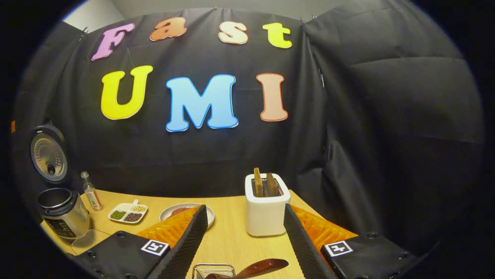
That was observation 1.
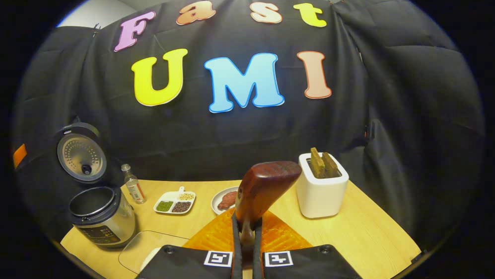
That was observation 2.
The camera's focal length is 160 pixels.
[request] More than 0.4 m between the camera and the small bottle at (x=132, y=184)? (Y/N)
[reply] Y.
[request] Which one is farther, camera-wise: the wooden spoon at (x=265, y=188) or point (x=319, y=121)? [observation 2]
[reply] point (x=319, y=121)
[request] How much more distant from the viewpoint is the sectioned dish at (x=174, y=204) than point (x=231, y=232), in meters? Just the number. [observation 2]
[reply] 0.420
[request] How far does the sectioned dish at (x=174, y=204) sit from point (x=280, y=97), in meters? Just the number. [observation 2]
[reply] 0.717
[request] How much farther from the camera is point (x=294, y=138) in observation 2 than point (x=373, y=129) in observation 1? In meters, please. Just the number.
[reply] 0.255
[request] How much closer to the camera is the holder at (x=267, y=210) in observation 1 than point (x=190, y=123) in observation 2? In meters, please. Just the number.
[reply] 0.376
